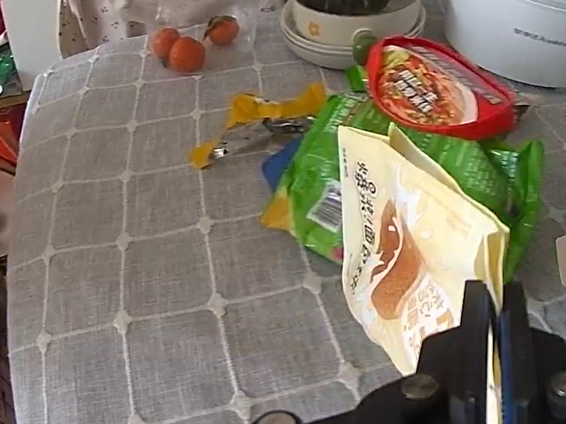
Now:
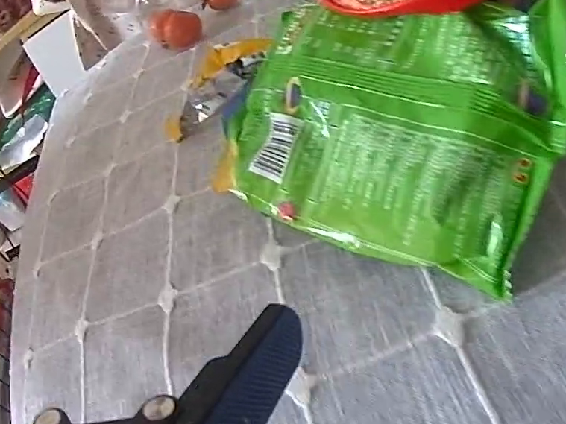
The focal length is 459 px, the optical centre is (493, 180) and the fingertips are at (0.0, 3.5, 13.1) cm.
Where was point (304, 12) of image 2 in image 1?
[353, 103]
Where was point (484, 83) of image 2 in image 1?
[489, 193]
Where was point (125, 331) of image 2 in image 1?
[176, 329]
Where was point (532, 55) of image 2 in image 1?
[514, 178]
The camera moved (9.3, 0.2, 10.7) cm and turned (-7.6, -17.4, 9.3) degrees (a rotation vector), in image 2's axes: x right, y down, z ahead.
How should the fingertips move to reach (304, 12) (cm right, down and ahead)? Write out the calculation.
Match in image 1: (353, 103)
Lens distortion: too large to triangulate
Depth ≈ 23.2 cm
Right of the camera ≈ -10.7 cm
Down from the camera ≈ -9.5 cm
From the fingertips = (right, down, depth) − fingertips = (-10.7, -9.5, 23.2) − (0.0, 3.5, 13.1) = (-10.7, -13.0, 10.1) cm
Is that point where the fingertips would close? no
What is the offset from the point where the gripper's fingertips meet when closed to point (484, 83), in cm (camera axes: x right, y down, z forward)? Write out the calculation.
Match in image 1: (489, 193)
Lens distortion: small
Corrected for the turn = (489, 193) rotated by (7.6, 17.4, -9.3) degrees = (630, 120)
Parallax in x = 630 − 484 = 146 px
Pixels from centre = 630 − 493 = 137 px
Depth = (focal length × move right − pixels from centre × move ahead) / parallax = (459 × 9.3 − 137 × 10.7) / 146 = (4268.7 − 1465.9) / 146 = 2802.8 / 146 = 19.2 cm
Right of the camera = (x − centre x) × depth / focal length = (484 − 493) × 19.2 / 459 = -0.4 cm
Down from the camera = (y − centre y) × depth / focal length = (83 − 180) × 19.2 / 459 = -4.1 cm
From the fingertips = (right, down, depth) − fingertips = (-0.4, -4.1, 19.2) − (0.0, 3.5, 13.1) = (-0.4, -7.6, 6.1) cm
Is that point where the fingertips would close? no
